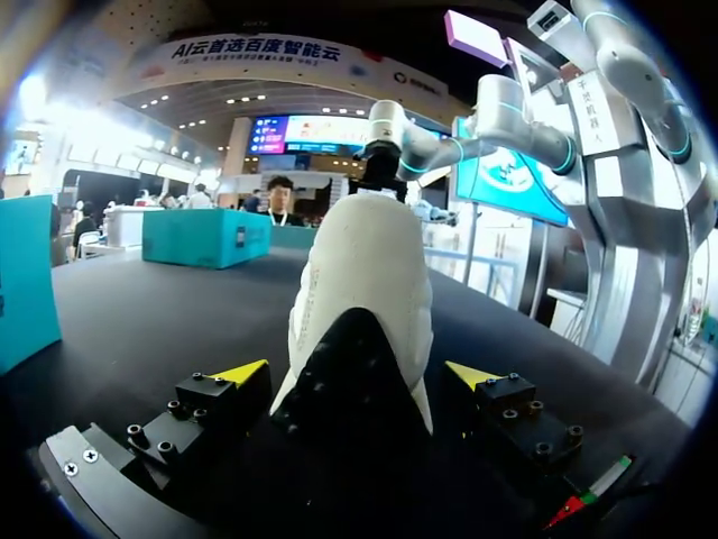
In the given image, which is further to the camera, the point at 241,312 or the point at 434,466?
the point at 241,312

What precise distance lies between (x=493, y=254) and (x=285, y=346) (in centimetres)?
407.5

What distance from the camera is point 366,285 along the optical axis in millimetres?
87

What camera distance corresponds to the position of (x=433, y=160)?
608 mm

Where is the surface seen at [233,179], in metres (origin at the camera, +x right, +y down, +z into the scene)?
(-3.311, -2.565, 5.389)

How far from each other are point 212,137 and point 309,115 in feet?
10.053

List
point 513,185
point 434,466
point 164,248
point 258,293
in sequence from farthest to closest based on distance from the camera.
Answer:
point 513,185
point 164,248
point 258,293
point 434,466

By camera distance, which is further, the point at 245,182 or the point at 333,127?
the point at 333,127

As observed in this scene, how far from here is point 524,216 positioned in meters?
1.436

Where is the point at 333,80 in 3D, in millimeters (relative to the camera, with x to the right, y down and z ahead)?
(-655, -5392, 4937)

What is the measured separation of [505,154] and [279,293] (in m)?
1.847

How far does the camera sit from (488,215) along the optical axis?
11.897 ft

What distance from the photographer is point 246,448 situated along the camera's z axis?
90mm

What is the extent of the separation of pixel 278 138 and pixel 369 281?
767.7cm

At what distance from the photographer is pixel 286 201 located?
176.4 centimetres

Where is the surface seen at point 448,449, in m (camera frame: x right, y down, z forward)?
(0.052, 0.101, 0.102)

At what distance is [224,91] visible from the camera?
14.272ft

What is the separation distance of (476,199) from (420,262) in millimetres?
1648

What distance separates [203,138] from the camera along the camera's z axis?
16.604 feet

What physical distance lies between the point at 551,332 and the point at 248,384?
43.4 cm

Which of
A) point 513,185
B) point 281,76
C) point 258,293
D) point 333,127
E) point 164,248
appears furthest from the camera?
point 333,127

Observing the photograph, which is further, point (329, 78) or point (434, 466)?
point (329, 78)

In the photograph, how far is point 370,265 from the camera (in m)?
0.087
